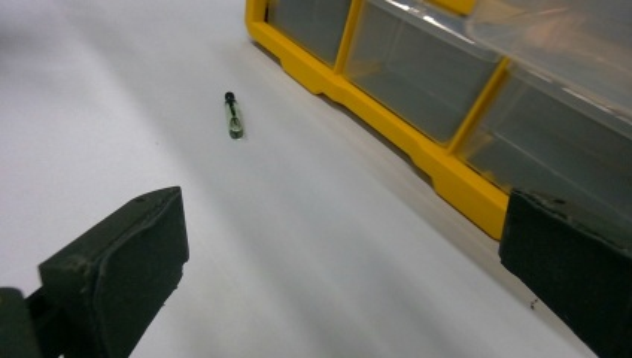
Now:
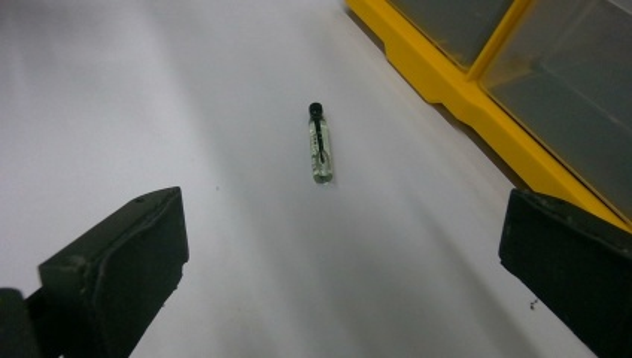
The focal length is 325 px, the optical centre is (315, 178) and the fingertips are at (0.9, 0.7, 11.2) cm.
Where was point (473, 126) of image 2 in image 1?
[343, 102]
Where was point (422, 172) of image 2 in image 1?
[311, 132]
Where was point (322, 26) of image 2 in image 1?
[233, 51]
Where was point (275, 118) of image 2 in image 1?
[198, 103]
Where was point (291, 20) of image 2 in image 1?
[208, 47]
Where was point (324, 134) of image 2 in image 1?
[236, 109]
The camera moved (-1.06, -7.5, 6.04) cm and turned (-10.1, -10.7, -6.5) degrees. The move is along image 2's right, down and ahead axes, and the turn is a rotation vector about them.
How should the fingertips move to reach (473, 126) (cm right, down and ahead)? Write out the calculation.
Match in image 1: (343, 102)
Lens distortion: small
Without the rotation = (343, 102) rotated by (10.1, 10.7, 6.5) degrees = (423, 42)
Parallax in y = 42 − 126 = -84 px
Pixels from centre = 42 − 178 = -136 px
Depth = (focal length × move down − pixels from centre × move ahead) / parallax = (325 × (-7.5) − (-136) × 6.04) / (-84) = (-2437.5 − (-821.44)) / (-84) = -1616.06 / (-84) = 19.2 cm
Right of the camera = (x − centre x) × depth / focal length = (473 − 315) × 19.2 / 325 = 9.3 cm
Down from the camera = (y − centre y) × depth / focal length = (126 − 178) × 19.2 / 325 = -3.1 cm
Offset = (right, down, depth) − fingertips = (9.3, -3.1, 19.2) − (0.9, 0.7, 11.2) = (8.4, -3.8, 8.0) cm
Would the fingertips close on that exact spot? no
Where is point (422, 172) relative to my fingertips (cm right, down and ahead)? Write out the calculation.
Match in image 1: (311, 132)
Lens distortion: small
Without the rotation = (311, 132) rotated by (10.1, 10.7, 6.5) degrees = (382, 73)
Parallax in y = 73 − 172 = -99 px
Pixels from centre = 73 − 178 = -105 px
Depth = (focal length × move down − pixels from centre × move ahead) / parallax = (325 × (-7.5) − (-105) × 6.04) / (-99) = (-2437.5 − (-634.2)) / (-99) = -1803.3 / (-99) = 18.2 cm
Right of the camera = (x − centre x) × depth / focal length = (422 − 315) × 18.2 / 325 = 6.0 cm
Down from the camera = (y − centre y) × depth / focal length = (172 − 178) × 18.2 / 325 = -0.3 cm
Offset = (right, down, depth) − fingertips = (6.0, -0.3, 18.2) − (0.9, 0.7, 11.2) = (5.1, -1.0, 7.0) cm
Would the fingertips close on that exact spot? no
